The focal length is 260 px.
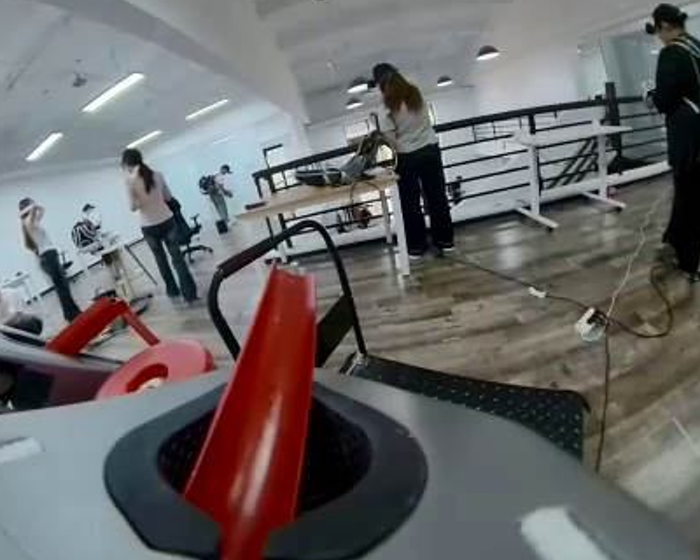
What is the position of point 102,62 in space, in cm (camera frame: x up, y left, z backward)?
(325.4, 352.7, -190.9)

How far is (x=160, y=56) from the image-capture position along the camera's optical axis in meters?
2.541

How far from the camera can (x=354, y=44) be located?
15.803 ft

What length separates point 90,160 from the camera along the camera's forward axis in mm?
3899

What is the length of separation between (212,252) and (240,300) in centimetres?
198.6

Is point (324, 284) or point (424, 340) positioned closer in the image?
point (424, 340)

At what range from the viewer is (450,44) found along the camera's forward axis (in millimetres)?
5601

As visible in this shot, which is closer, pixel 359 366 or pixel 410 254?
pixel 359 366

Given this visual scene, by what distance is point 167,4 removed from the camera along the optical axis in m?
0.837

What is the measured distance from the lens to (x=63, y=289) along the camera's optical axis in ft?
6.256

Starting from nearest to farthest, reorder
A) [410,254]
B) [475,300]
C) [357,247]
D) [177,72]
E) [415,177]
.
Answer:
[475,300] → [415,177] → [410,254] → [357,247] → [177,72]

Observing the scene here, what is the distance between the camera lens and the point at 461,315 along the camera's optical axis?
153.3 centimetres

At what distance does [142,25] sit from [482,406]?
2511 millimetres

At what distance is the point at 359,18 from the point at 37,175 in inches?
311.79

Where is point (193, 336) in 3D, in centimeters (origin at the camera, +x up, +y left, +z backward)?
(-46.3, 112.5, -171.4)

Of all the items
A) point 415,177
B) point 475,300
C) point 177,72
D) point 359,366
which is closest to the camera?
point 359,366

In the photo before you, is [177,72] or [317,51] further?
[317,51]

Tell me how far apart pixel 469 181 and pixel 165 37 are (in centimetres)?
296.2

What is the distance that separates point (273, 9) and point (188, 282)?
467.2cm

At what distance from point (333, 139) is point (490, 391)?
336.20 inches

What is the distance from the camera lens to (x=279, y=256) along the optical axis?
2.761m

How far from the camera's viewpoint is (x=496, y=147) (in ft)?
8.181

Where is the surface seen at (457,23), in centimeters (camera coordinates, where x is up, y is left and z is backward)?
(571.2, -301.2, -452.9)
